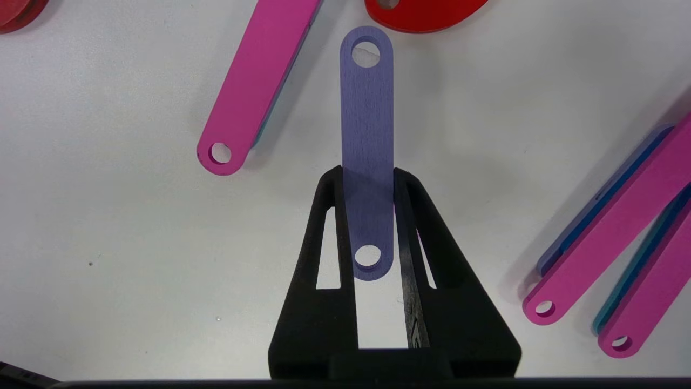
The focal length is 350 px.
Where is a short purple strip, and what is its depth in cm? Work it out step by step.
Pixel: (367, 124)
Edges: (366, 26), (367, 280)
Span in the image = sqrt((367 - 366)**2 + (280 - 26)**2) = 254 px
Real span ~ 9.1 cm
Distance = focal length * real span / span in the image = 350 * 9.1 / 254 = 12.5 cm
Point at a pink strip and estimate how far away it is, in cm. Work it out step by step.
Pixel: (253, 87)
Edges: (229, 69), (279, 92)
Span in the image = sqrt((279 - 229)**2 + (92 - 69)**2) = 55 px
Real span ~ 2.1 cm
Distance = focal length * real span / span in the image = 350 * 2.1 / 55 = 13.4 cm
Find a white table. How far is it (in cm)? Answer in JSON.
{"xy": [108, 259], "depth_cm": 17.6}
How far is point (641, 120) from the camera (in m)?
0.155
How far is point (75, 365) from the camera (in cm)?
19.5
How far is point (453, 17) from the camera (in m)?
0.137
